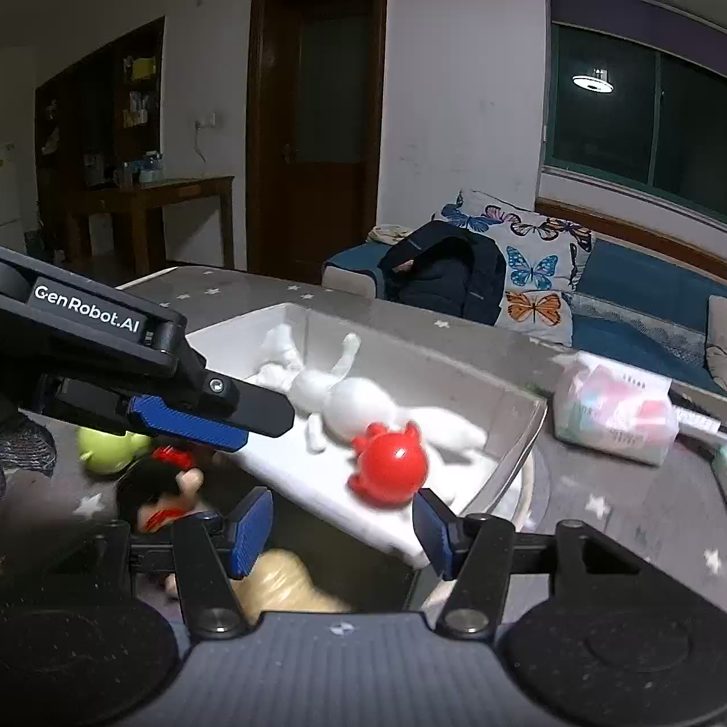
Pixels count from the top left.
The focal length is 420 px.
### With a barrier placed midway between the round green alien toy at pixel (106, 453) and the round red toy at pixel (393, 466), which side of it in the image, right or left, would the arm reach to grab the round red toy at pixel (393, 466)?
Right.

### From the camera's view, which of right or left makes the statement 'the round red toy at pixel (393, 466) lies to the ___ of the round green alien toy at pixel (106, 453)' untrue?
Left.

